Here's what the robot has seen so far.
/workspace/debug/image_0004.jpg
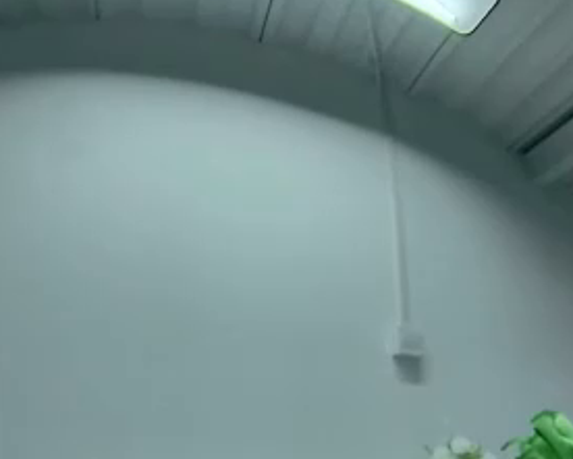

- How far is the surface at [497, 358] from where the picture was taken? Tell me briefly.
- I'd estimate 88.2cm.
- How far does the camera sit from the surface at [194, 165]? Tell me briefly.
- 93.9cm or so.
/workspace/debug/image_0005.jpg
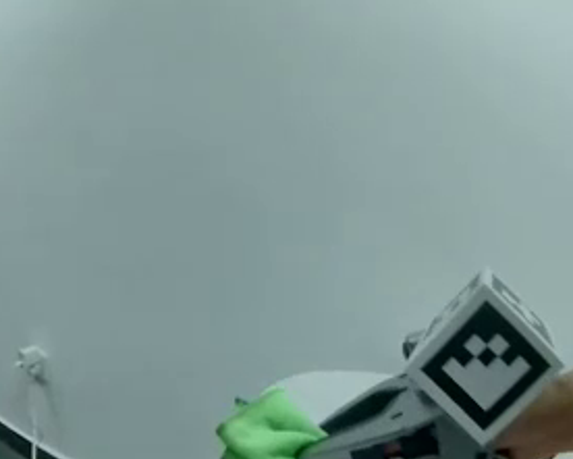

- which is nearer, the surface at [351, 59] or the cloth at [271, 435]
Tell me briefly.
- The cloth at [271, 435] is nearer.
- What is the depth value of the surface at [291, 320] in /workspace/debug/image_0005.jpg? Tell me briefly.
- It's 66.6cm away.
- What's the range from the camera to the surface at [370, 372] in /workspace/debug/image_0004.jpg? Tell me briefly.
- I'd estimate 75.3cm.
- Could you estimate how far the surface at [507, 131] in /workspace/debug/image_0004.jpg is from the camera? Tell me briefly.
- Approximately 152.2cm.
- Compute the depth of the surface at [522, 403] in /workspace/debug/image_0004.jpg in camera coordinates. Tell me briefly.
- Roughly 81.9cm from the viewpoint.
